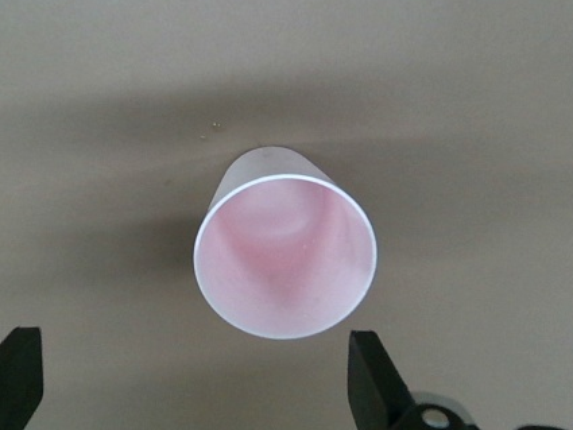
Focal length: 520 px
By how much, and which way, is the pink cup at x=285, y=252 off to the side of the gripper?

Should be 1.6 inches to the right.

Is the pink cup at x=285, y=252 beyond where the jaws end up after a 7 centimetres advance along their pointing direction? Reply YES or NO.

YES

